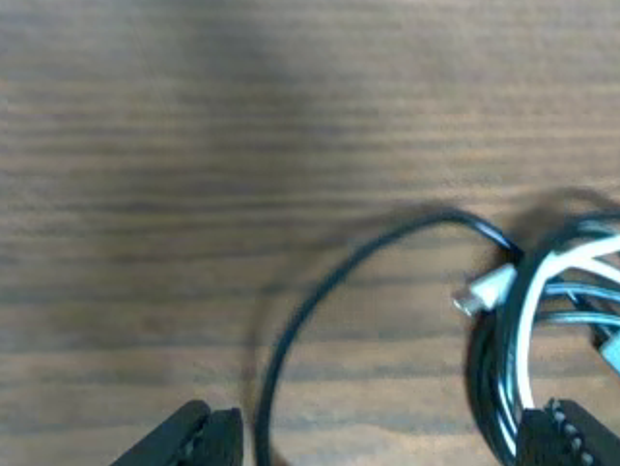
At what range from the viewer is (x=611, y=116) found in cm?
23.3

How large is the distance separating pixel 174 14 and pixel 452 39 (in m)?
0.098

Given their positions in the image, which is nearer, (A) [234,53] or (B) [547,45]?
(A) [234,53]

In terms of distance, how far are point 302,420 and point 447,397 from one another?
46 mm

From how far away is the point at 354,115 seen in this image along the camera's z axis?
21.2 centimetres

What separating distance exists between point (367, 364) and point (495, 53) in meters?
0.125

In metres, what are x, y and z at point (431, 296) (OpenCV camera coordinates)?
(0.040, 0.021, 0.202)

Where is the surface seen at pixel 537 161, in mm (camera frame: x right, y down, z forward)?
(84, -26, 222)

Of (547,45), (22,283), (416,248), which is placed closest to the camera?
(22,283)

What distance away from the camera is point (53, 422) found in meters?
0.175

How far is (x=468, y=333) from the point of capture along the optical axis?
202 mm

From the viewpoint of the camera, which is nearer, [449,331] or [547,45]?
[449,331]

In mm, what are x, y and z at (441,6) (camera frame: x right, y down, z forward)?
(50, -85, 229)

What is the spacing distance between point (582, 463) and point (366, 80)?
0.163 meters

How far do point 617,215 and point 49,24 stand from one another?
20.2 centimetres

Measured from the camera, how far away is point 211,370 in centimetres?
18.5

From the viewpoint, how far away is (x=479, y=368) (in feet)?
0.646

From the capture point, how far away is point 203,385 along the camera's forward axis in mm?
184

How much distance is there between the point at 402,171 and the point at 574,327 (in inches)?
3.18

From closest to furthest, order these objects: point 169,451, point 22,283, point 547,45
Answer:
point 169,451, point 22,283, point 547,45

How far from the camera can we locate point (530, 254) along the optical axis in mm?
207

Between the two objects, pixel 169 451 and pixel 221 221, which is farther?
pixel 221 221

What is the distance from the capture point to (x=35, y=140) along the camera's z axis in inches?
7.51
